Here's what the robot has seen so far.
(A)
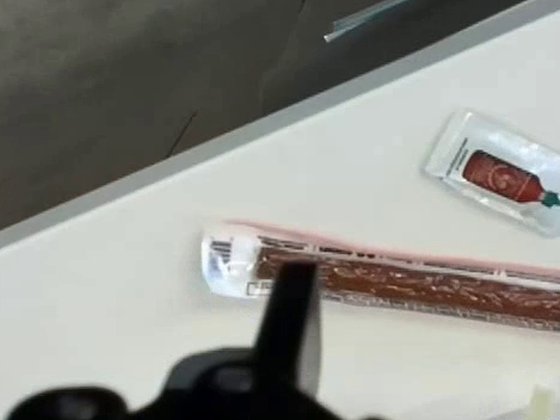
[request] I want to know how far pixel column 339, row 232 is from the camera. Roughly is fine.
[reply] About 413 mm
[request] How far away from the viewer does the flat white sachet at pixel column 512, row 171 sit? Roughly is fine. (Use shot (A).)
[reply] About 395 mm
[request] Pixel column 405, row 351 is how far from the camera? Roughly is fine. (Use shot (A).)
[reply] About 431 mm
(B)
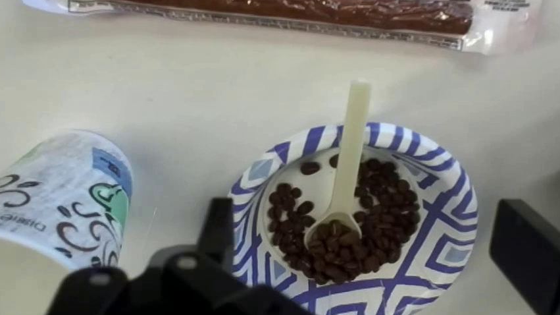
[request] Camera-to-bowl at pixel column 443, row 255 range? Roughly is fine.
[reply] About 290 mm
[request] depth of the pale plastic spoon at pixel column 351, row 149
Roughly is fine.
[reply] About 244 mm
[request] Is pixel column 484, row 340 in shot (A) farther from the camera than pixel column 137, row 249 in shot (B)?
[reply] Yes
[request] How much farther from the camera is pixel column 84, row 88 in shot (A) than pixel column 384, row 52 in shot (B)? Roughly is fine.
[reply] 1082 mm
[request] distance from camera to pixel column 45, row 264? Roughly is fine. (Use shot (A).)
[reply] About 429 mm
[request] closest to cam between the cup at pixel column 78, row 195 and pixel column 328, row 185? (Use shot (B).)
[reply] The cup at pixel column 78, row 195
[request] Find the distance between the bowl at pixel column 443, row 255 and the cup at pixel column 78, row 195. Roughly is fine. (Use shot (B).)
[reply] About 208 mm
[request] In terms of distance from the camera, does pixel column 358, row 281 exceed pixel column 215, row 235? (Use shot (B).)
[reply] Yes
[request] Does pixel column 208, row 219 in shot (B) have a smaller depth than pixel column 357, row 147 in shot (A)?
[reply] Yes
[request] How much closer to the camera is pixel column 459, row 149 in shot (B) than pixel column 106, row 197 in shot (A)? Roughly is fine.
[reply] 128 mm
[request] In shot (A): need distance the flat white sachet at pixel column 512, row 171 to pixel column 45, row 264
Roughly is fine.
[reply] About 223 mm
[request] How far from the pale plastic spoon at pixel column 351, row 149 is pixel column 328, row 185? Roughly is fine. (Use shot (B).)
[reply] About 59 mm
